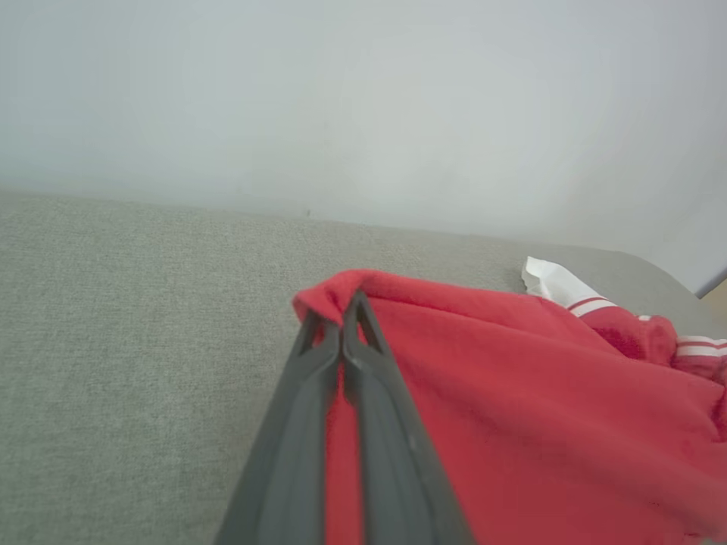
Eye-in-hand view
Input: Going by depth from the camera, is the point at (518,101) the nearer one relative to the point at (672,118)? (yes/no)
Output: Yes
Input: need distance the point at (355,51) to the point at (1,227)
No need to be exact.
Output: 36 cm
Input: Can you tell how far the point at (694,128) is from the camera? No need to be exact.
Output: 66 cm
